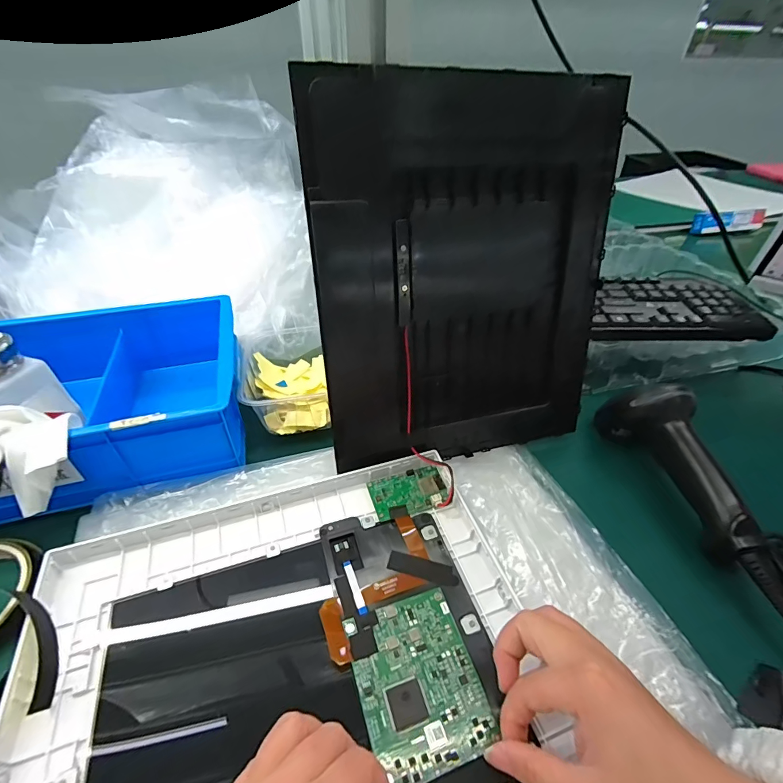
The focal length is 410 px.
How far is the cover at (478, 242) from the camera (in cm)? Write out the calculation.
Edges: (458, 69), (458, 454)
Physical size ~ 30.5 cm
Apparent size = 454 - 69 = 385 px
Distance from the camera = focal length * physical size / apparent size = 410 * 30.5 / 385 = 32.5 cm
